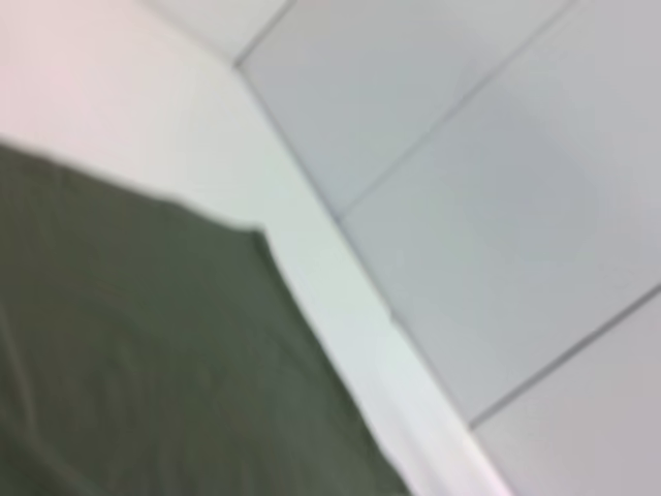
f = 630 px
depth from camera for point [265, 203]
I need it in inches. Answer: 33.1 in
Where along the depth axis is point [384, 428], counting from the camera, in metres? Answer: 0.661 m
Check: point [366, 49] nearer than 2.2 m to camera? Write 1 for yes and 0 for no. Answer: 1
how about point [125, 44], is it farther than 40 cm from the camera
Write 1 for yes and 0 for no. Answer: 1
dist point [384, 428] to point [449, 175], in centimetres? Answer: 42.9 cm
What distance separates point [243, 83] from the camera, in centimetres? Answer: 114.8 cm
